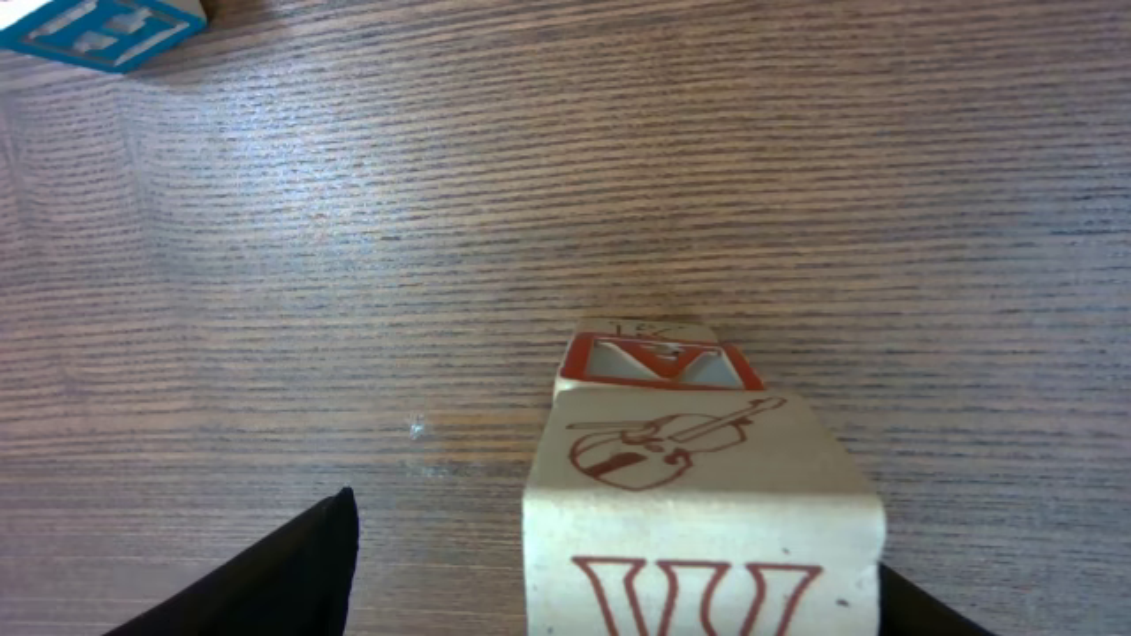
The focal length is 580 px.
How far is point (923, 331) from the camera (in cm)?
12.8
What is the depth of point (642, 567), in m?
0.050
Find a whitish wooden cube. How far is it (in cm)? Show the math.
Position in the image: (704, 511)
Endpoints: (523, 512), (882, 512)
Apparent span = 882 - 523 = 359 px
Actual span ≈ 3.0 cm
Depth = focal length · actual span / apparent span = 580 · 3.0 / 359 = 4.8 cm
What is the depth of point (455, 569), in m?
0.158
